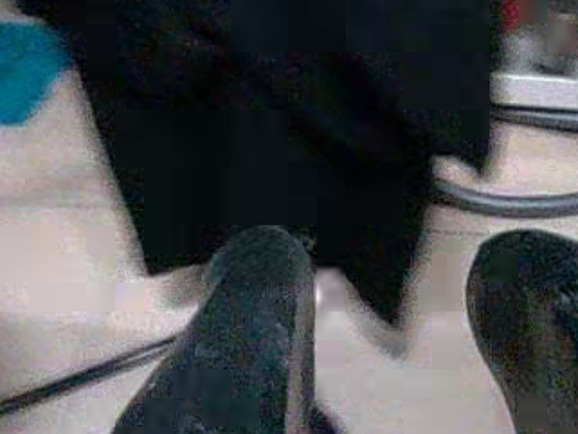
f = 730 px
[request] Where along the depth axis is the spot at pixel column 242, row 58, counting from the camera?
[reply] The depth is 551 mm.
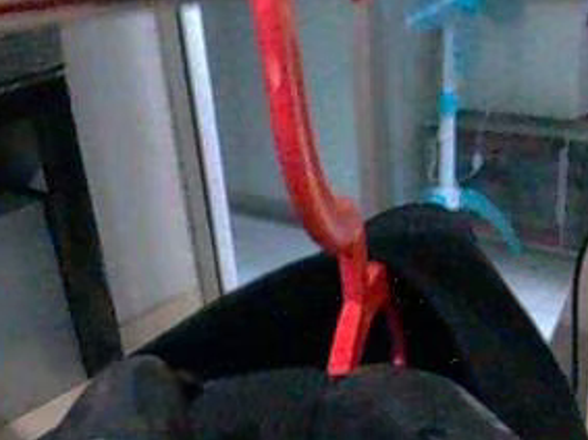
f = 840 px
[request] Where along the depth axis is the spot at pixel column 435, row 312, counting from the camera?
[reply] The depth is 129 mm.
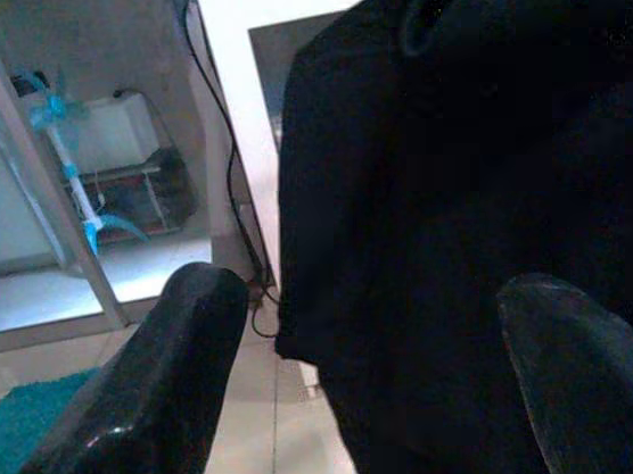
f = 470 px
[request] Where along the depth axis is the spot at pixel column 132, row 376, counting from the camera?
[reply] The depth is 64 mm.
